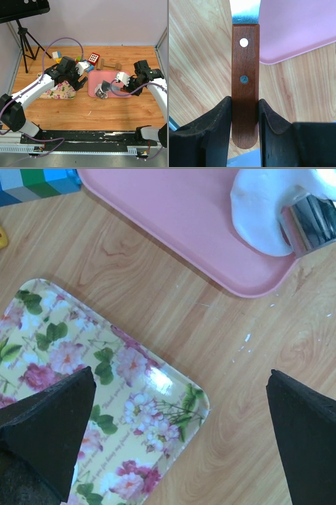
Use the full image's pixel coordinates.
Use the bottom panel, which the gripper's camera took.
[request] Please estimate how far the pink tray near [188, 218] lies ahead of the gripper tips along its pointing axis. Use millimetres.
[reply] roughly 183 millimetres
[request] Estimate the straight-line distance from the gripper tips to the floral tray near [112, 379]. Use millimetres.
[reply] roughly 166 millimetres
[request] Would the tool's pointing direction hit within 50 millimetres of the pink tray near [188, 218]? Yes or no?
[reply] yes
